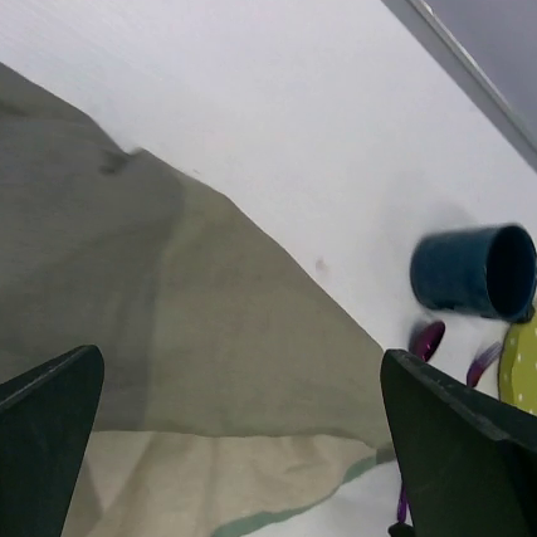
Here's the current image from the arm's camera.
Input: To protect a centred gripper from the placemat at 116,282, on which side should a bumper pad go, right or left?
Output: Left
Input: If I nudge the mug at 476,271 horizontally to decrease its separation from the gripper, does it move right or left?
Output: Left
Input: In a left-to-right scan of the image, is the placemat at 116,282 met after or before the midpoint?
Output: Before
